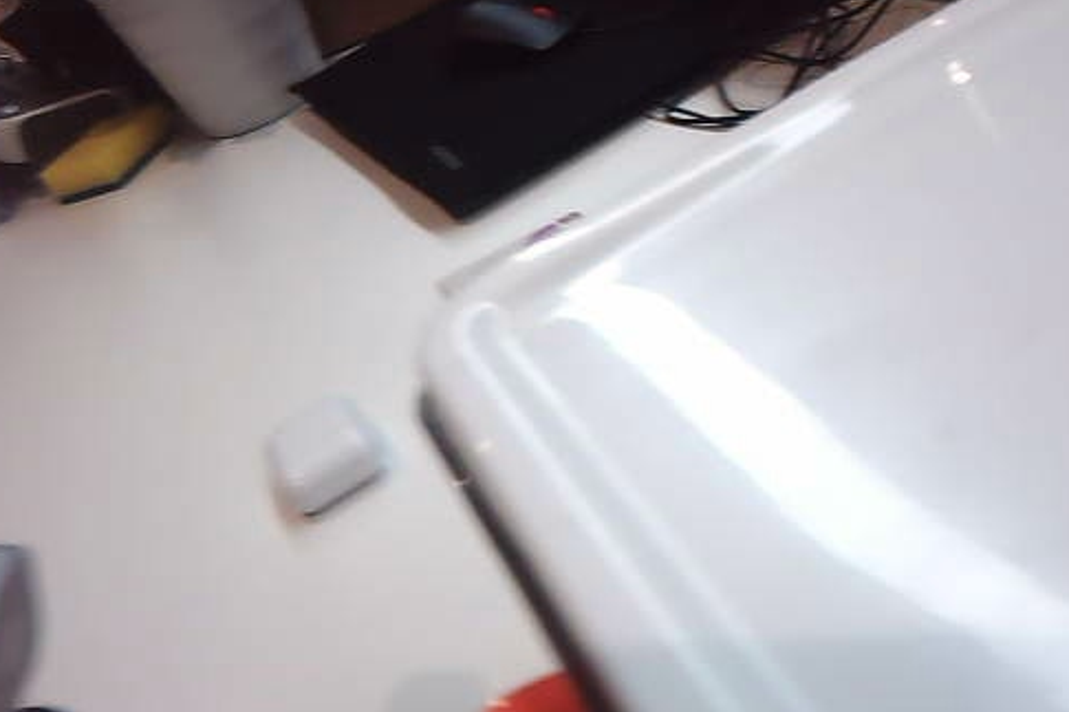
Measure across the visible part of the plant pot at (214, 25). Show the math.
Actual size ≈ 13.6 cm
Edges: (152, 73), (301, 2)
Size in the image = √((301 - 152)² + (73 - 2)²) = 165 px
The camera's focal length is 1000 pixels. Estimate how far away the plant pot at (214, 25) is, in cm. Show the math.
Depth = focal length · actual size / size in the image = 1000 · 13.6 / 165 = 82.4 cm
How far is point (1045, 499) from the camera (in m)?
0.095
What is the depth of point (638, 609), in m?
0.103
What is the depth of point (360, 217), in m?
0.626
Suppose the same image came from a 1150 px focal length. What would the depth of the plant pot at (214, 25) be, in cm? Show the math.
Depth = focal length · actual size / size in the image = 1150 · 13.6 / 165 = 94.8 cm
